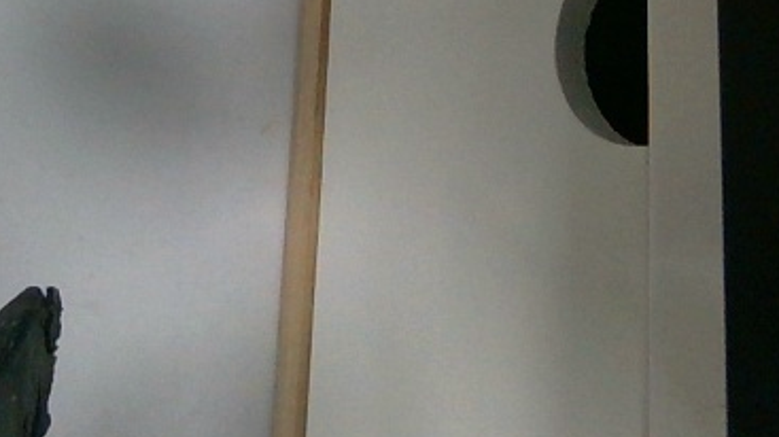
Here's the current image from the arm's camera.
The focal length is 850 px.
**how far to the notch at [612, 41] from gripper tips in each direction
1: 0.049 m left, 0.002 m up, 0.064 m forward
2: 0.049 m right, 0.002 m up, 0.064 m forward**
2

